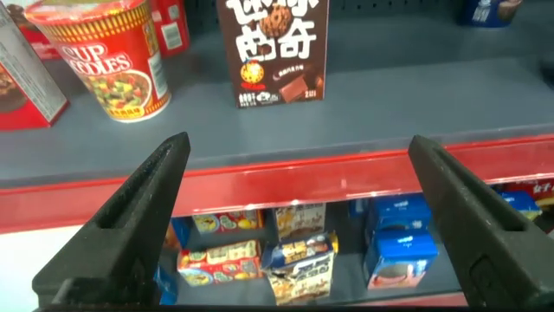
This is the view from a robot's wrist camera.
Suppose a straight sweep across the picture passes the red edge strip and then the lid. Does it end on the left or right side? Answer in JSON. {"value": "right"}
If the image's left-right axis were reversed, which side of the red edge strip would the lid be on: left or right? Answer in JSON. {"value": "left"}
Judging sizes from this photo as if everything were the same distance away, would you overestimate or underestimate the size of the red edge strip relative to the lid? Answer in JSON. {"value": "overestimate"}
